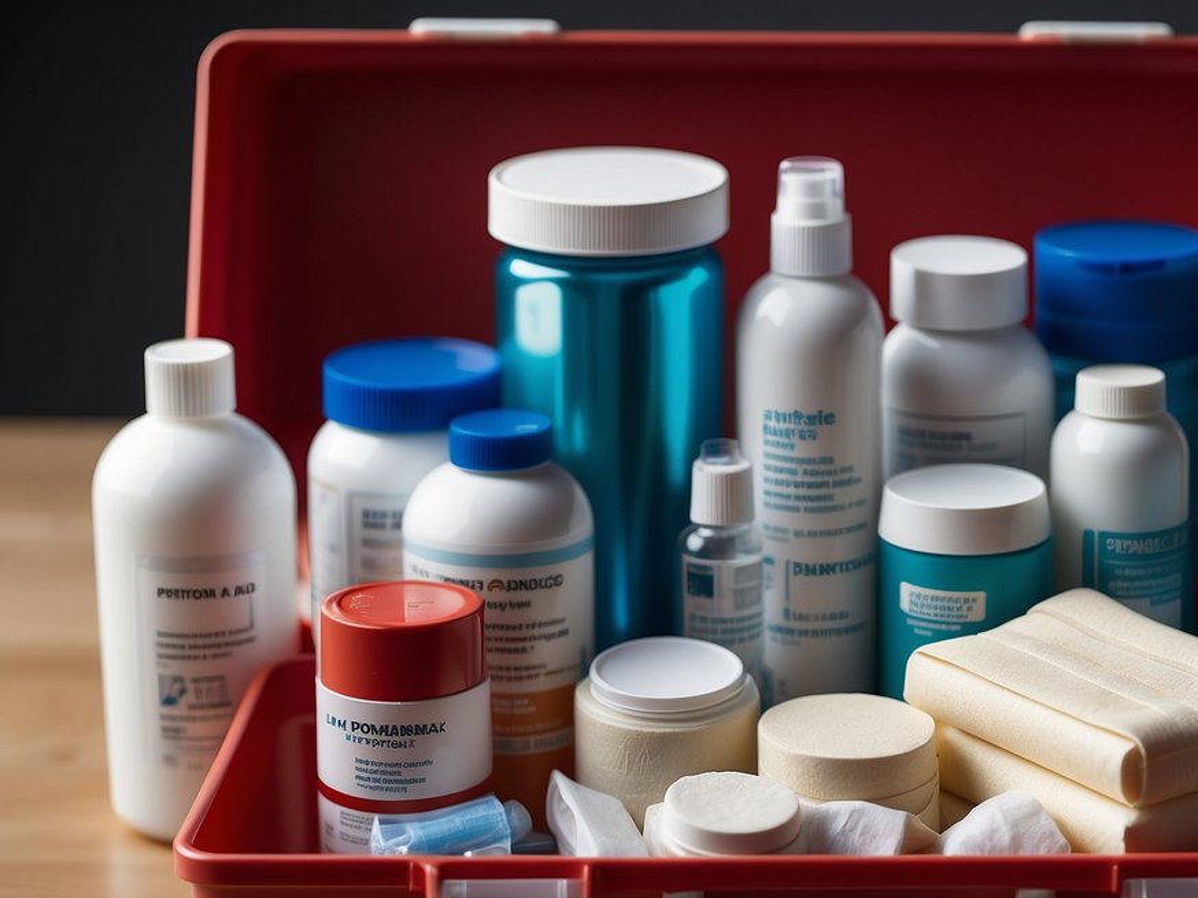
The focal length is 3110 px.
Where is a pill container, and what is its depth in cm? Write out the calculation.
Location: (614, 342)
Edge pixels: (599, 147), (644, 631)
Span in pixels = √((644 − 599)² + (631 − 147)²) = 486 px
Actual span ≈ 15.1 cm
Distance = focal length × actual span ÷ span in pixels = 3110 × 15.1 ÷ 486 = 96.6 cm
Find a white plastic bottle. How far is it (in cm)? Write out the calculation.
Location: (812, 438)
Edge pixels: (806, 158), (821, 693)
Span in pixels = √((821 − 806)² + (693 − 158)²) = 535 px
Actual span ≈ 16.6 cm
Distance = focal length × actual span ÷ span in pixels = 3110 × 16.6 ÷ 535 = 96.5 cm
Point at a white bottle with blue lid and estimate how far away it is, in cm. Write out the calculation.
Location: (517, 583)
Edge pixels: (488, 413), (540, 826)
Span in pixels = √((540 − 488)² + (826 − 413)²) = 416 px
Actual span ≈ 12.4 cm
Distance = focal length × actual span ÷ span in pixels = 3110 × 12.4 ÷ 416 = 92.7 cm
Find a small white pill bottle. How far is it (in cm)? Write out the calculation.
Location: (188, 579)
Edge pixels: (163, 838), (209, 340)
Span in pixels = √((209 − 163)² + (838 − 340)²) = 500 px
Actual span ≈ 15.3 cm
Distance = focal length × actual span ÷ span in pixels = 3110 × 15.3 ÷ 500 = 95.2 cm
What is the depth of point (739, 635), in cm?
96.2
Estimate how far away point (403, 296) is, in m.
1.112
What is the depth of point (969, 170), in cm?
110.6
